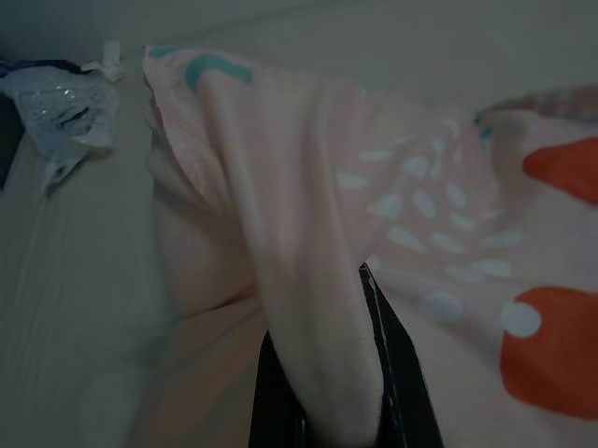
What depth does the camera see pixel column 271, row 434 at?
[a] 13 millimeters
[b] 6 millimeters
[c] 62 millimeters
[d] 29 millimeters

c

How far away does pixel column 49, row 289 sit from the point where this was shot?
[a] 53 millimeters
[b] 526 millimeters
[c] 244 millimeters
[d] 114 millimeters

b

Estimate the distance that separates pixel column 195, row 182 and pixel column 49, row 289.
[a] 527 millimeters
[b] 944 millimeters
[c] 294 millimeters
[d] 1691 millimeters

a

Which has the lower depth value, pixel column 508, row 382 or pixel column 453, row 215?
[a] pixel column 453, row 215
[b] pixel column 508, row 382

b

